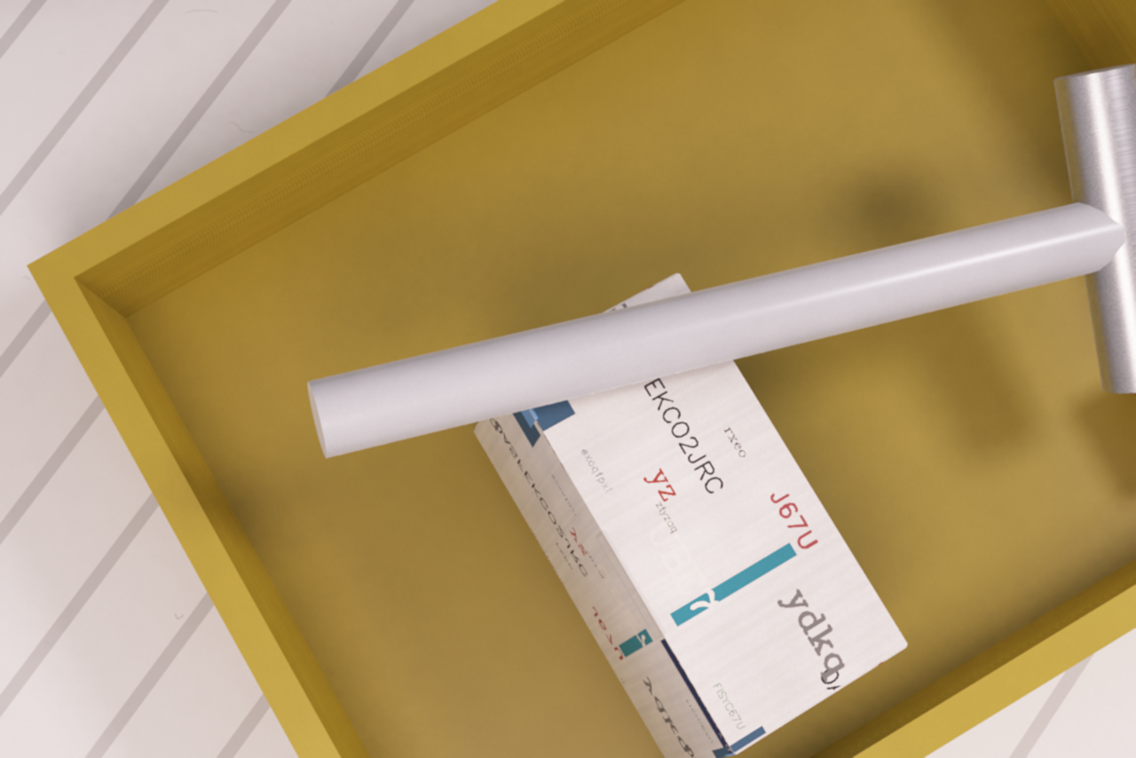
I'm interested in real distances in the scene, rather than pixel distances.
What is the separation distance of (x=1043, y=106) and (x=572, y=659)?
0.284 m

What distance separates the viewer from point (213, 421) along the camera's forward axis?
2.253ft

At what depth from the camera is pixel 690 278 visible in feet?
2.280

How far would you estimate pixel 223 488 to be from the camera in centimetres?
68.2

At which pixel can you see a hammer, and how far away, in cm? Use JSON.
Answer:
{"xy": [790, 301], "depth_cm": 58.2}

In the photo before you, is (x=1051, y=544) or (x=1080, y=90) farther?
(x=1051, y=544)

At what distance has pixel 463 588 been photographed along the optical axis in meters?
0.676

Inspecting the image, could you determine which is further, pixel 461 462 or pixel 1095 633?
pixel 461 462

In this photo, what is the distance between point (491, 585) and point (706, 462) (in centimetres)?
12.5

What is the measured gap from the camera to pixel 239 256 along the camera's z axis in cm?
69.7

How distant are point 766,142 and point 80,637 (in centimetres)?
32.5

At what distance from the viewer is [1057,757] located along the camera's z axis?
667mm

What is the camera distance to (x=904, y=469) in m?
0.682

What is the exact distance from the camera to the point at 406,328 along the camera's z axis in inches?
27.25

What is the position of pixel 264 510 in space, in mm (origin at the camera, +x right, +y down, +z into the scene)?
(-115, 50, 681)

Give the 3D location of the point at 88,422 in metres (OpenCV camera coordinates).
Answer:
(-0.185, 0.017, 0.690)
